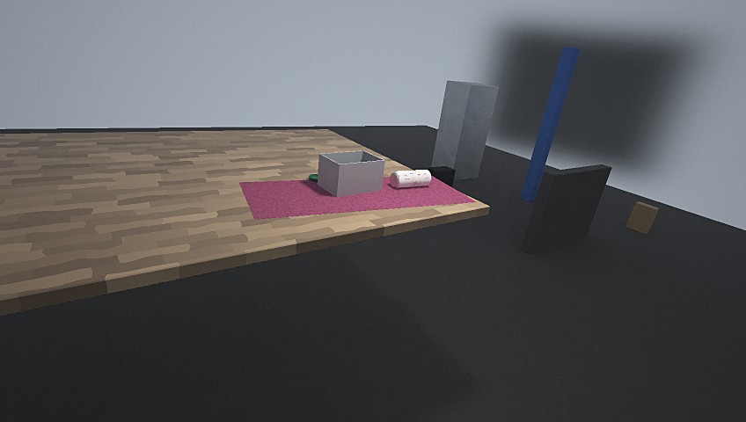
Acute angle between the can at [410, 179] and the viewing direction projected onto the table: 59°
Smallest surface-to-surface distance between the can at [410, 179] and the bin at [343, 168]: 5.0 cm
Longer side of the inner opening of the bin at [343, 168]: 15.7 cm
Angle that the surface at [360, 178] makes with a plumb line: 0°
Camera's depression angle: 23°
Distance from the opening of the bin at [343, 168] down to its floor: 9.4 cm
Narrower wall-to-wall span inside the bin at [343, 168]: 10.4 cm
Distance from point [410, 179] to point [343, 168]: 25.0 cm
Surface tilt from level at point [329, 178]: 90°
